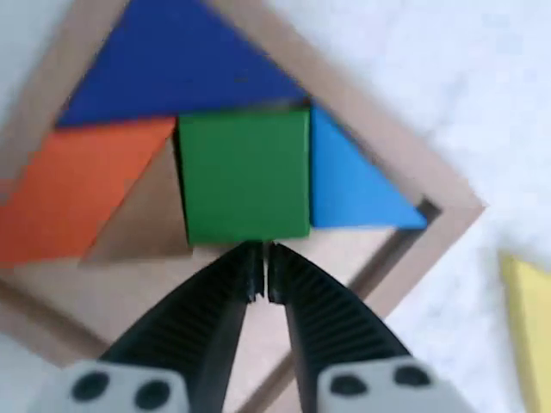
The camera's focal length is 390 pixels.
1. What's the spatial distance between the light blue triangle at pixel (353, 190) and the tray floor at pixel (194, 297) in cm?
Approx. 5.9 centimetres.
2. I'd like the distance from the camera to the green square at pixel (243, 172). I need it in cm.
Approx. 12.5 centimetres.
3. Please tell me the depth of the dark blue triangle at pixel (182, 70) as seen from the camera. I need it in cm.
Approx. 12.1 centimetres.
4. I'd like the distance from the camera to the tray floor at pixel (194, 297). I need it in cm.
Approx. 10.3 centimetres.
